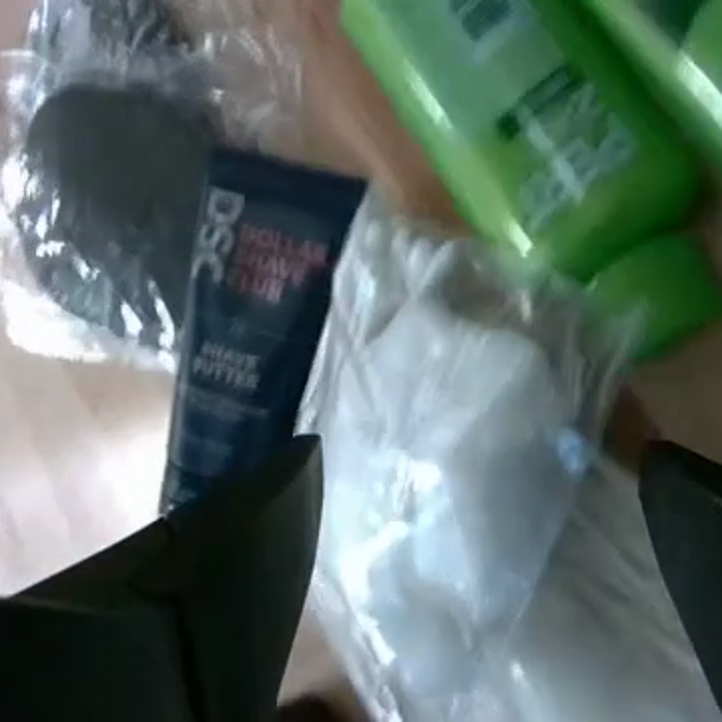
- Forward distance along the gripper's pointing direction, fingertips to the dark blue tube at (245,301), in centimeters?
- ~6.7 cm
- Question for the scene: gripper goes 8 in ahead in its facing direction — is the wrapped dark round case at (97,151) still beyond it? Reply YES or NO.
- NO
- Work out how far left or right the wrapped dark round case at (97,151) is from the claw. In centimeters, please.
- 10.9 cm left
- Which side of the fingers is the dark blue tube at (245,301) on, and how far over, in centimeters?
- 5.7 cm left
